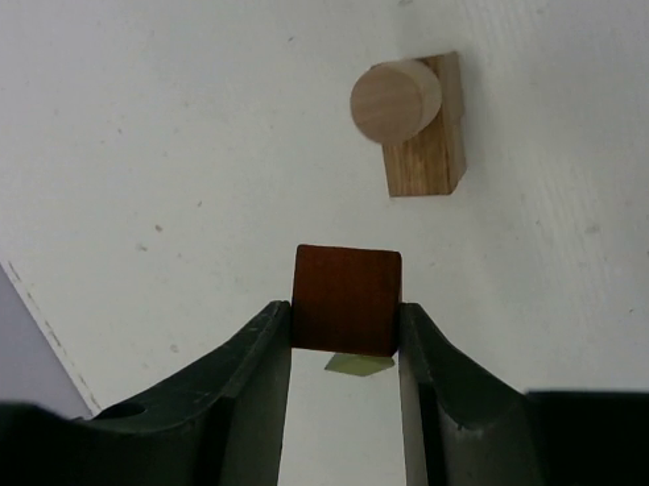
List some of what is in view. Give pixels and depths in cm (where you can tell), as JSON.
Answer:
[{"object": "dark red block", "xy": [348, 298], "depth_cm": 13.8}, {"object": "tan block", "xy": [426, 135]}]

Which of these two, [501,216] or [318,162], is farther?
[318,162]

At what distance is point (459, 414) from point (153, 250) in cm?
34.5

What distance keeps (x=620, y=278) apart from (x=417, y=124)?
0.469 feet

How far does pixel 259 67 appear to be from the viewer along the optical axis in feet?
0.96

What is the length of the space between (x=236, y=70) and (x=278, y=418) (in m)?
0.23

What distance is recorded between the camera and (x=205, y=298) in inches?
14.93

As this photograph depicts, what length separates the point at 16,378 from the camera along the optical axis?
1.537ft

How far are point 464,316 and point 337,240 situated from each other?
89 millimetres

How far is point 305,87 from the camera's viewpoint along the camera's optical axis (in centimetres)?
28.4

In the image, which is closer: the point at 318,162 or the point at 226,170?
the point at 318,162

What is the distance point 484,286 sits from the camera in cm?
28.3

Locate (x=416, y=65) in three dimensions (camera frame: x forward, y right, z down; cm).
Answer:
(19.9, 3.6, -6.9)

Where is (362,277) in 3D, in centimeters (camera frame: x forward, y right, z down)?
(13.8, 1.0, 0.9)

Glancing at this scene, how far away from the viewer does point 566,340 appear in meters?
0.27

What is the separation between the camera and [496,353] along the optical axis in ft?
0.97

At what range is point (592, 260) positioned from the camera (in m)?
0.25

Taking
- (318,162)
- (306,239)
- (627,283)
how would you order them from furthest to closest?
(306,239), (318,162), (627,283)
